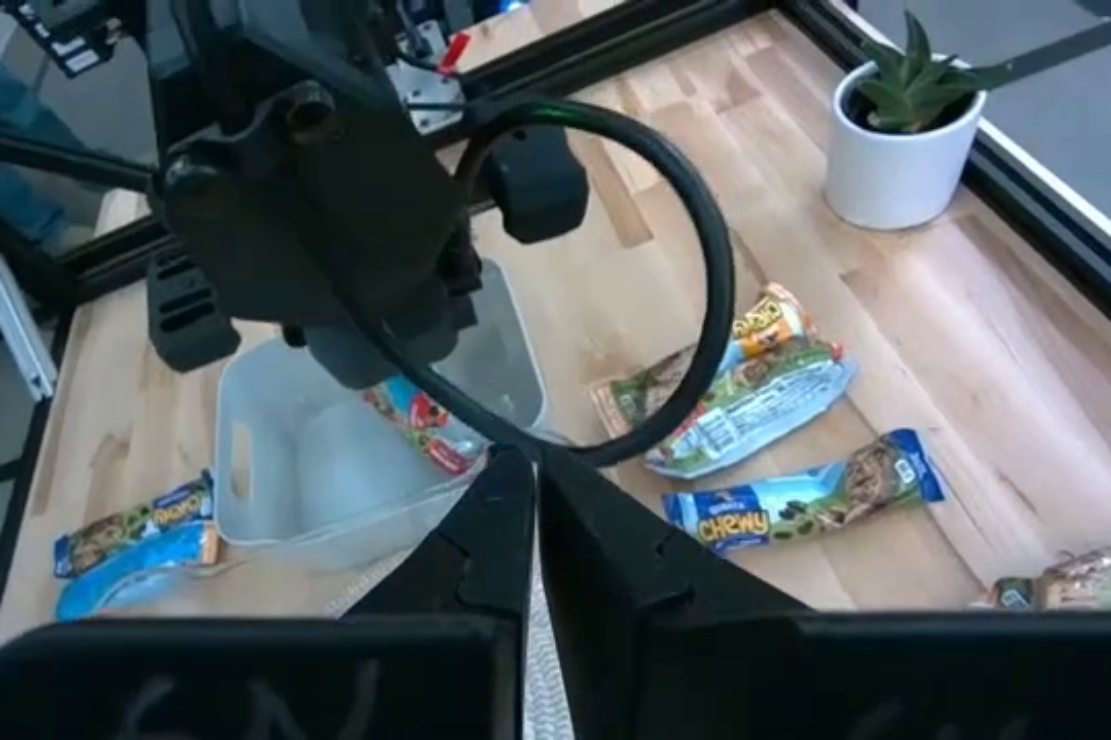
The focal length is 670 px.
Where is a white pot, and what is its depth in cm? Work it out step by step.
Location: (893, 171)
Edge pixels: (833, 135), (962, 170)
Size in pixels = √((962 - 833)² + (170 - 135)²) = 134 px
Physical size ≈ 7.6 cm
Depth = focal length × physical size / size in pixels = 670 × 7.6 / 134 = 38.0 cm
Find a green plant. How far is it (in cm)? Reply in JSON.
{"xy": [918, 83], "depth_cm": 36.7}
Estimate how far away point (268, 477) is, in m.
0.42
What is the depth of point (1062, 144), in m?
1.38
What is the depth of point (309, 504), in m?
0.44
